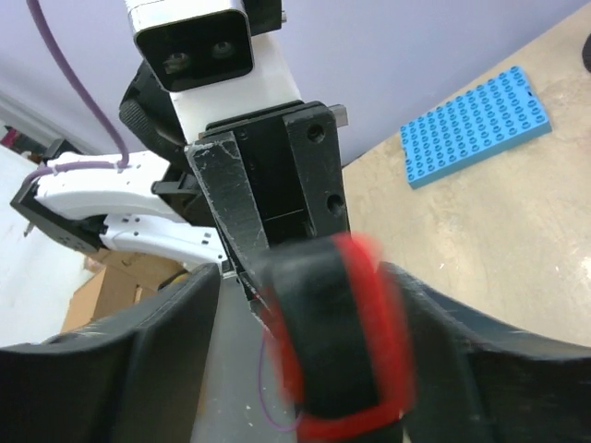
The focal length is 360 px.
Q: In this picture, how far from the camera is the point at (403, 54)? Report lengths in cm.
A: 58.7 centimetres.
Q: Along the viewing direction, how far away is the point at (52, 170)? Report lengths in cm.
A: 38.2 centimetres.
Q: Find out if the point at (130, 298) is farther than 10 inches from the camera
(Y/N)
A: Y.
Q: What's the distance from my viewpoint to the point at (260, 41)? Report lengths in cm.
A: 16.2 centimetres.
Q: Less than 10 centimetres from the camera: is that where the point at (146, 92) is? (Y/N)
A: N.
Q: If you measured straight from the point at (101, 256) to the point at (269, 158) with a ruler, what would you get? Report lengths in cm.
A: 50.5 centimetres.
